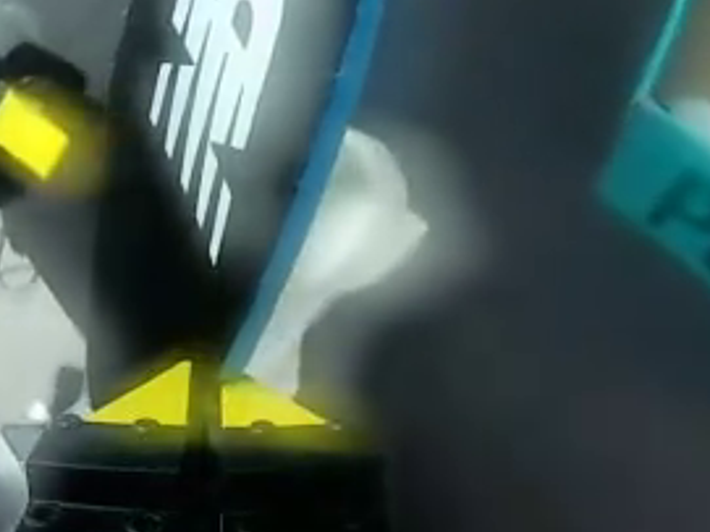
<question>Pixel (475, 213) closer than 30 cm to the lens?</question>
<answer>No.</answer>
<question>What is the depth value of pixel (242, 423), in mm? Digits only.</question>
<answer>99</answer>
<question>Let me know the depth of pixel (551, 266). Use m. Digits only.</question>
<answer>0.428</answer>
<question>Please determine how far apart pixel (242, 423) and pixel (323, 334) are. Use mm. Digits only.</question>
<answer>361</answer>
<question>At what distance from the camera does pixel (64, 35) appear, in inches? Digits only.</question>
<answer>24.1</answer>
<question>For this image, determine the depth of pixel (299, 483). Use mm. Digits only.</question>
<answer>87</answer>
